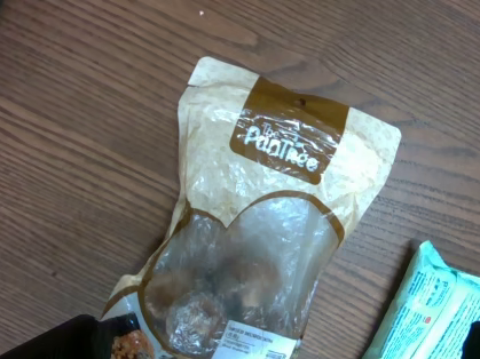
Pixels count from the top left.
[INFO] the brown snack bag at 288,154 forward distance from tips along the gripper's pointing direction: 171 millimetres
